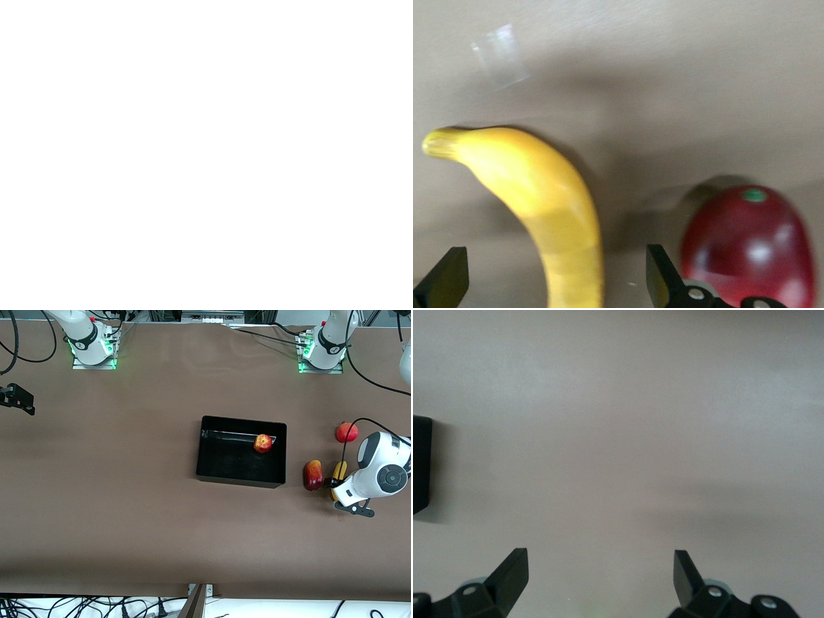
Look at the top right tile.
In the wrist camera image, the vertical offset of the mango near (x=751, y=248) from the gripper's pointing line is 0.6 inches up.
The arm's lateral step to align the jaws with the mango near (x=751, y=248) is 3.5 inches right.
The mango near (x=751, y=248) is at a depth of 5.3 inches.
